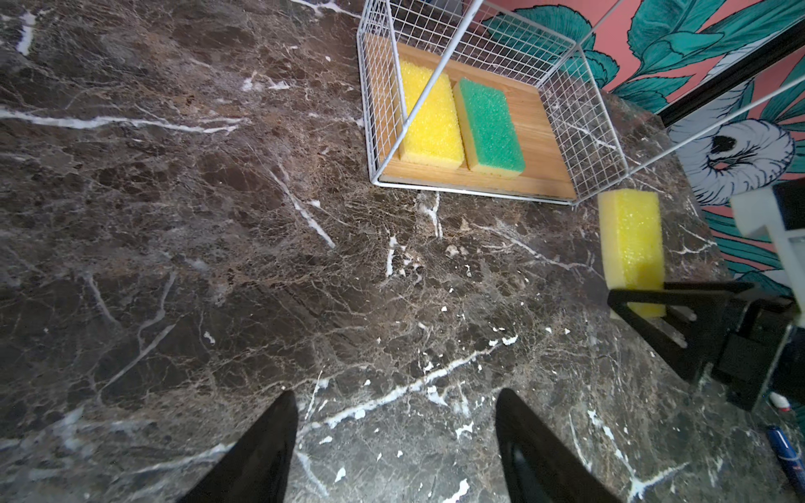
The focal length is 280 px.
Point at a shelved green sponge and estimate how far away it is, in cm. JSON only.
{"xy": [493, 151], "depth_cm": 32.9}
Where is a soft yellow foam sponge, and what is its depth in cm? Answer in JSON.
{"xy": [627, 208], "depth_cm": 26.1}
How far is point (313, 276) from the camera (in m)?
0.233
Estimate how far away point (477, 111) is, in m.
0.343
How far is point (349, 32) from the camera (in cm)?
35.0
